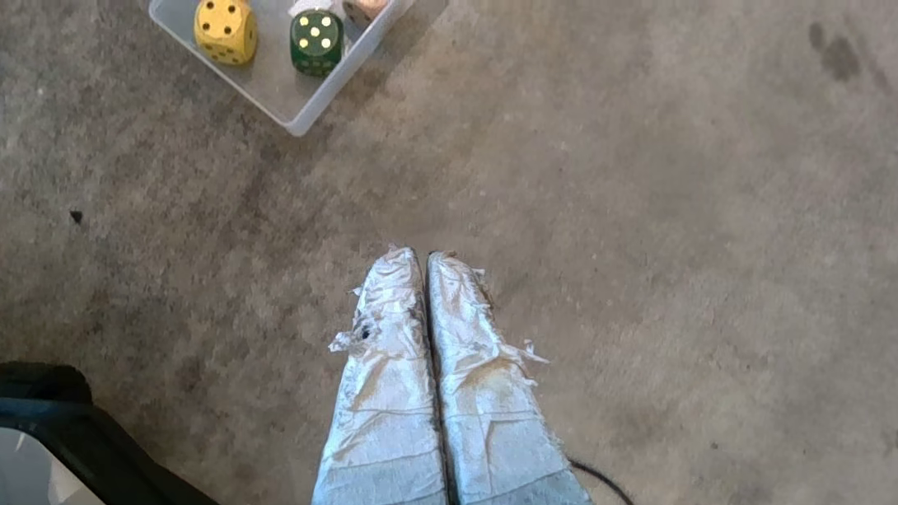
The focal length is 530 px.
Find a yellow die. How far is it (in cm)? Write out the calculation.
Position in the image: (225, 30)
Opposite edges: (194, 33), (257, 33)
Apparent size = 257 - 194 = 63 px
Physical size: about 6.2 cm
Distance = focal length * physical size / apparent size = 530 * 6.2 / 63 = 52.2 cm
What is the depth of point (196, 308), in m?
0.577
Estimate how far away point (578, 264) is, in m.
0.584
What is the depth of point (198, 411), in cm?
57.7
